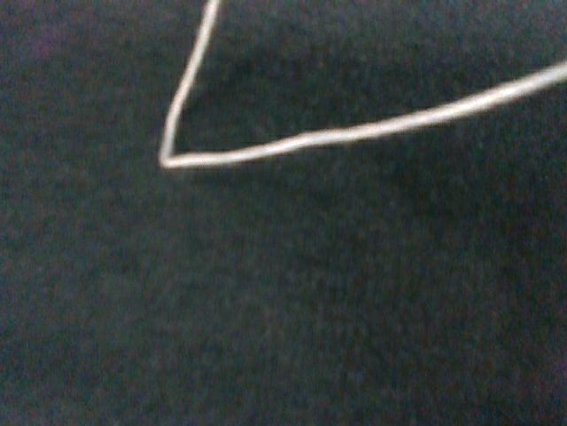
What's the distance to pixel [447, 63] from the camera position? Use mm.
Somewhere near 62 mm.
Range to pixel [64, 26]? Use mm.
About 63 mm.
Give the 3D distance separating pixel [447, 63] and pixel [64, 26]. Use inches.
Somewhere around 1.8 in.
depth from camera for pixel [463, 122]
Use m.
Somewhere near 0.062 m.
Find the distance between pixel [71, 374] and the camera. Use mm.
I'd say 63 mm.
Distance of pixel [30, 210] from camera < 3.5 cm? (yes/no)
No
